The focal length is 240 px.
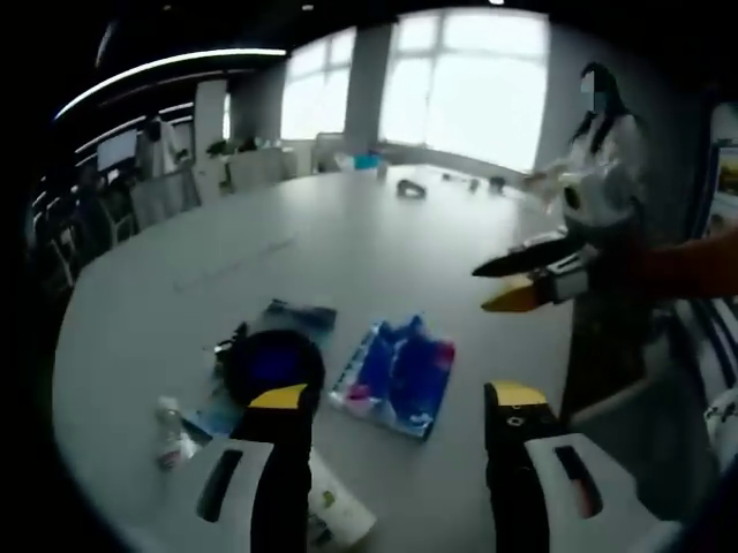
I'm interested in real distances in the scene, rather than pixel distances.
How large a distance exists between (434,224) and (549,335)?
1.457ft

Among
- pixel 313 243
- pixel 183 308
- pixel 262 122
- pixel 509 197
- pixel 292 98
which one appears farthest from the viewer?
pixel 262 122

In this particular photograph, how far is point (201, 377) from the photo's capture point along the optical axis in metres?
0.211

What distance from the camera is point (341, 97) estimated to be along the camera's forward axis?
2518 mm

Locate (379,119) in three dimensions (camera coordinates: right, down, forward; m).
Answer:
(-0.135, -1.916, 2.395)

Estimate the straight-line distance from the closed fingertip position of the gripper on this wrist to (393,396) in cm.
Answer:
11.4

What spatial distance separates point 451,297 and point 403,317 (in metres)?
0.098

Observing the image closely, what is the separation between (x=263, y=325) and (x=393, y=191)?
800 millimetres

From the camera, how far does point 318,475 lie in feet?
0.523

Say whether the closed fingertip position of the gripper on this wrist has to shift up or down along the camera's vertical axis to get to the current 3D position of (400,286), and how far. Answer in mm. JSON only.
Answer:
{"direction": "up", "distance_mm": 46}

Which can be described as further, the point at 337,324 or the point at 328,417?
the point at 337,324

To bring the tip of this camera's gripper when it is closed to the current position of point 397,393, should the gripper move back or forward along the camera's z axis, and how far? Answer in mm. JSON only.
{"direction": "forward", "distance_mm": 102}

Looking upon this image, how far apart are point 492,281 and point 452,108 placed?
7.561 ft

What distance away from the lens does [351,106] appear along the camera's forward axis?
8.184 feet

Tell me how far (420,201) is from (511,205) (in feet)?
1.685

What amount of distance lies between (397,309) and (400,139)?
260.9 cm

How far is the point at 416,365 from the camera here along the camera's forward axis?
0.263 m

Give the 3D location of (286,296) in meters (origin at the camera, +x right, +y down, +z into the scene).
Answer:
(-0.162, 0.020, 0.355)

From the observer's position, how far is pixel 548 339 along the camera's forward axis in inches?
12.79

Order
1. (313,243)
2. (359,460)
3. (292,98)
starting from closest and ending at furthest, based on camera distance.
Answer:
(359,460), (313,243), (292,98)

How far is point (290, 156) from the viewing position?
110.35 inches

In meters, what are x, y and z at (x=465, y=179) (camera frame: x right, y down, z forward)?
(0.488, -0.690, 1.469)

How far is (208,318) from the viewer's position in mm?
290

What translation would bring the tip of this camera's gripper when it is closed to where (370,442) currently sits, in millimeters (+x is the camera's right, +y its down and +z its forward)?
(-17, 99, 70)

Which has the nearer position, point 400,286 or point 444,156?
point 400,286

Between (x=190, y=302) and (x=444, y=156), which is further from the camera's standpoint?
(x=444, y=156)

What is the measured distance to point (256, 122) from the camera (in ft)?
11.862
